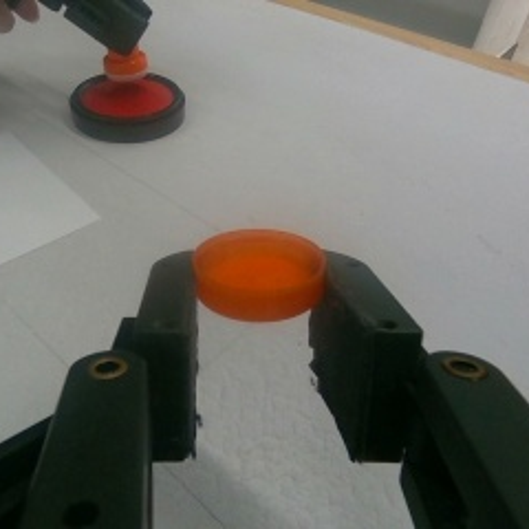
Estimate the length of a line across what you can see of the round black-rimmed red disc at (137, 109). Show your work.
Physical size ≈ 6.5 cm
Endpoints: (71, 109), (184, 109)
Size in the image = 184 - 71 = 113 px
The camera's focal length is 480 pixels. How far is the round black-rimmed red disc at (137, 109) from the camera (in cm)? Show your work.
Depth = focal length * physical size / size in the image = 480 * 6.5 / 113 = 27.6 cm
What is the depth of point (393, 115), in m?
0.311
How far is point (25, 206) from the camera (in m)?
0.230
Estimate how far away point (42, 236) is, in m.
0.214
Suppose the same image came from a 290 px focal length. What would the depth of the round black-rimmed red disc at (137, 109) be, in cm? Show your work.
Depth = focal length * physical size / size in the image = 290 * 6.5 / 113 = 16.7 cm
